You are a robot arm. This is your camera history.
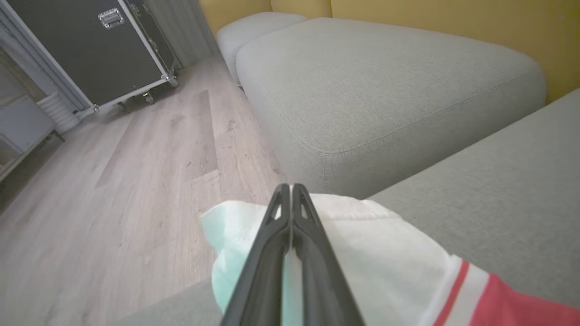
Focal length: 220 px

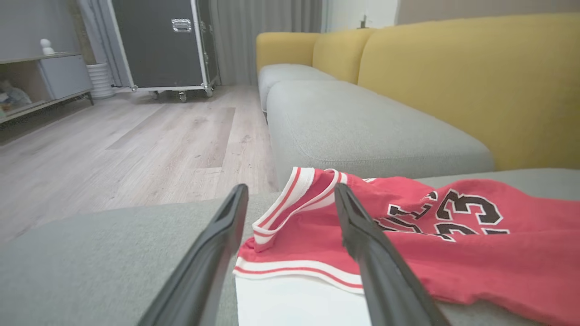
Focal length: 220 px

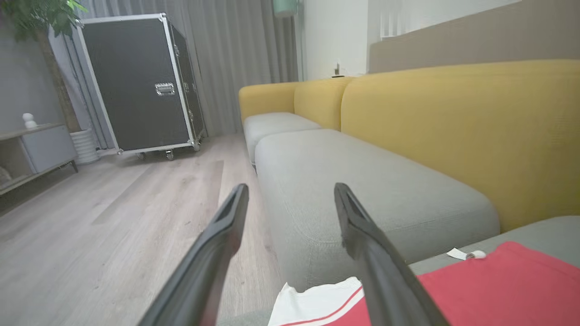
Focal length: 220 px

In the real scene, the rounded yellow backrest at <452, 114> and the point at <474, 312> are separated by 0.650 m, point to point.
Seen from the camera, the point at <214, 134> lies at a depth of 3.297 m.
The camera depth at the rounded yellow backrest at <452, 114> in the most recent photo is 0.700 m.
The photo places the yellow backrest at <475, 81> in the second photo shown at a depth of 0.665 m.
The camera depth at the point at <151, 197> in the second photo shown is 0.898 m.
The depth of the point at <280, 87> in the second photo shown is 1.216 m.
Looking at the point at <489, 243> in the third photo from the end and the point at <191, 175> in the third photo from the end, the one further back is the point at <191, 175> in the third photo from the end.
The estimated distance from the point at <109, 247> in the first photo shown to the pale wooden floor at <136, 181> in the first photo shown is 0.391 m.
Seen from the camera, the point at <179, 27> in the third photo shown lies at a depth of 2.782 m.
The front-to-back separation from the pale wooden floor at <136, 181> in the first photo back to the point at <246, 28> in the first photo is 0.422 m.
